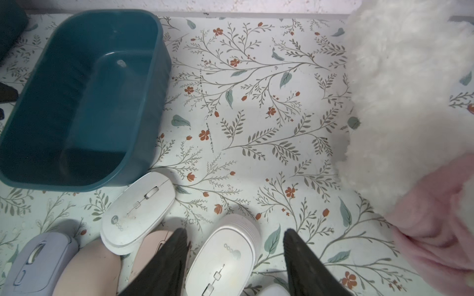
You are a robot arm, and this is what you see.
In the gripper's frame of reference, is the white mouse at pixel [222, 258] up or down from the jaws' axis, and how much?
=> Down: 0.092 m.
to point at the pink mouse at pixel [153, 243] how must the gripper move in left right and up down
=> Left: 0.094 m and down: 0.090 m.
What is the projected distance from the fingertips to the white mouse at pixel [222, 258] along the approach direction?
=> 0.045 m.
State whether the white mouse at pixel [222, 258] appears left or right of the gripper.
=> Left.
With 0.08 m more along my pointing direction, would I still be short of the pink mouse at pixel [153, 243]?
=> Nope.
